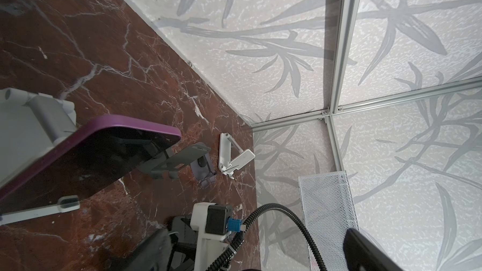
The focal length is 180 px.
**Question:** Relative to the gripper in the camera image, which side does the purple phone seen at x=115, y=142 occupy, left or right? Return JSON.
**Answer:** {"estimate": "left"}

**Question:** Is nudging the purple phone seen at x=115, y=142 to the left in the camera frame the way to close the gap between it and the gripper? Return JSON.
**Answer:** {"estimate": "no"}

